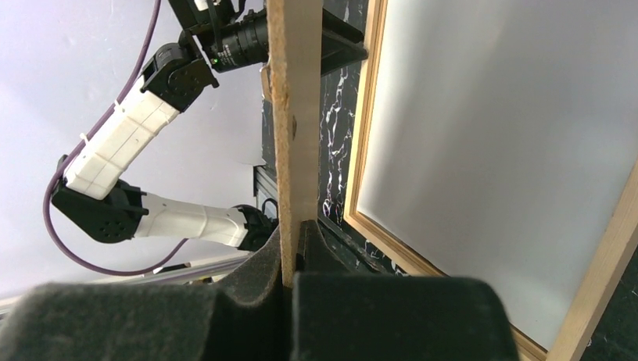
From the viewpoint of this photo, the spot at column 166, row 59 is 41.4 centimetres away.
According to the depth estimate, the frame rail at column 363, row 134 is 49.4 centimetres from the camera.
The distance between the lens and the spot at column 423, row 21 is 38.9 centimetres.
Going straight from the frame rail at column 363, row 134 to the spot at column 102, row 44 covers 63.7 centimetres.
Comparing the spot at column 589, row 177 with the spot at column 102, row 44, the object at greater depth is the spot at column 102, row 44.
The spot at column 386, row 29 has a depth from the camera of 44.4 centimetres.
